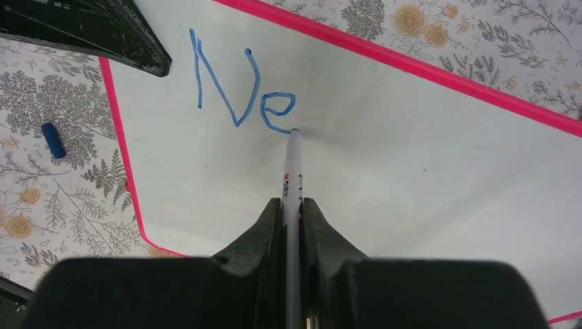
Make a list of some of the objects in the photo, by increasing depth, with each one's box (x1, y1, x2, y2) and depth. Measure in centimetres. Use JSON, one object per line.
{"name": "whiteboard with pink edge", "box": [102, 0, 582, 318], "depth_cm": 17.6}
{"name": "blue marker cap", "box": [40, 123, 66, 159], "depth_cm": 34.6}

